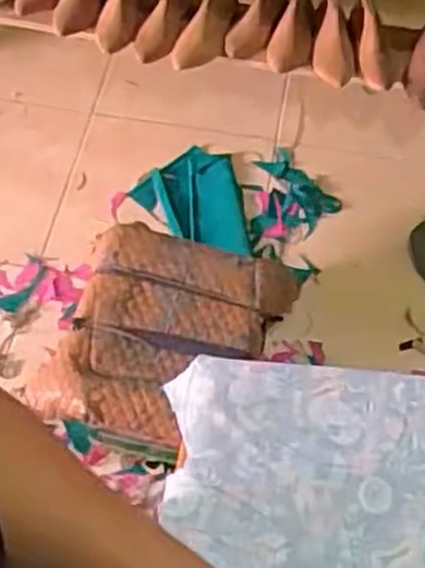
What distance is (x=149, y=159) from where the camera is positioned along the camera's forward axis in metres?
1.792

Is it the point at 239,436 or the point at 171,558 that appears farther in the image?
the point at 239,436

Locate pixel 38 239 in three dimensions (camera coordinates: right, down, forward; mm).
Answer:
(-339, -90, 1625)

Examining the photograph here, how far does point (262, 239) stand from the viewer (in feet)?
5.363

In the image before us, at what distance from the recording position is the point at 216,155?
1704 millimetres

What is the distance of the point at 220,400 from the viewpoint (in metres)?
0.646

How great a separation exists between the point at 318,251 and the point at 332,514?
1.040 meters

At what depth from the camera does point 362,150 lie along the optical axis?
1788 mm

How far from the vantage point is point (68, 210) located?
1671 millimetres

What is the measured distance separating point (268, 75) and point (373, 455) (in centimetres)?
129.1

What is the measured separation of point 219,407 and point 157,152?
4.063 feet

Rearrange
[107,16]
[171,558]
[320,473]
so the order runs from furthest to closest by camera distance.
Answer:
1. [107,16]
2. [320,473]
3. [171,558]

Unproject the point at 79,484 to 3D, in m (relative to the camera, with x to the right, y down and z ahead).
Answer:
(-0.060, 0.091, 0.382)

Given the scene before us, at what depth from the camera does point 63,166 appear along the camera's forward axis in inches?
67.85

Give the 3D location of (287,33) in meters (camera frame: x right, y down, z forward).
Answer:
(0.147, -0.494, 1.573)

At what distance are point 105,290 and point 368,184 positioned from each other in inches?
28.40

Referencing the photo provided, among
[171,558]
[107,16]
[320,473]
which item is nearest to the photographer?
[171,558]

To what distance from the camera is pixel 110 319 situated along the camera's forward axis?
3.955 feet

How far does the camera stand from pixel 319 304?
5.098 ft

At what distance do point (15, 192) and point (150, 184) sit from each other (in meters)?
0.276

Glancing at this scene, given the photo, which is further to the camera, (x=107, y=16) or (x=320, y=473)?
(x=107, y=16)

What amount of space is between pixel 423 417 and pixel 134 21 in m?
1.183
